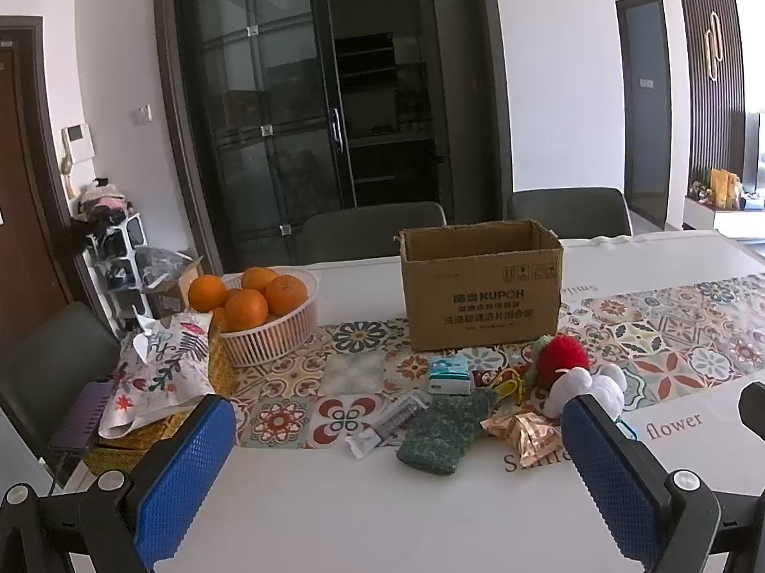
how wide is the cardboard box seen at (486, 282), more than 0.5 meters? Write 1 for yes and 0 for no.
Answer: 0
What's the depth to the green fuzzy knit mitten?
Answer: Its depth is about 0.425 meters.
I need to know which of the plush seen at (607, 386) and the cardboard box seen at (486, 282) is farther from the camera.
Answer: The cardboard box lies farther out.
